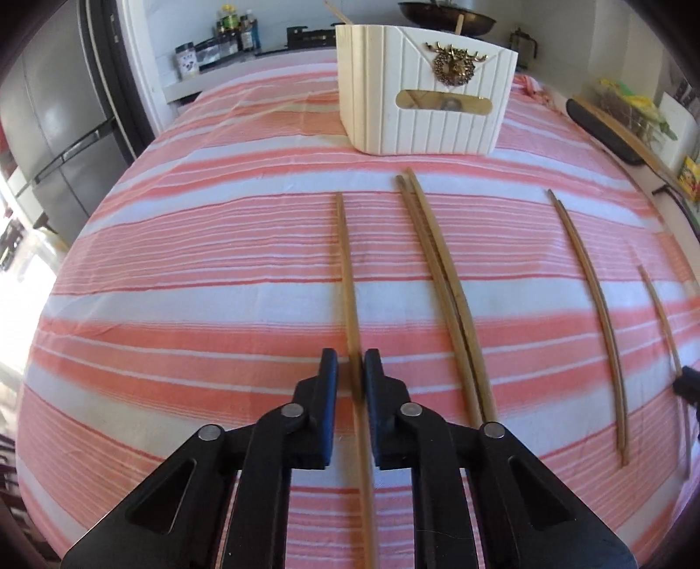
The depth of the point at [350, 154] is 225 millimeters.
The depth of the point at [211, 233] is 176 millimeters.
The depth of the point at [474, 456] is 63 millimeters.
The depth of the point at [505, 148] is 244 millimeters.
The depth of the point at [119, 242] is 181 millimeters.
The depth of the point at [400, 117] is 193 millimeters.
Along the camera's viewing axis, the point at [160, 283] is 154 millimeters out.
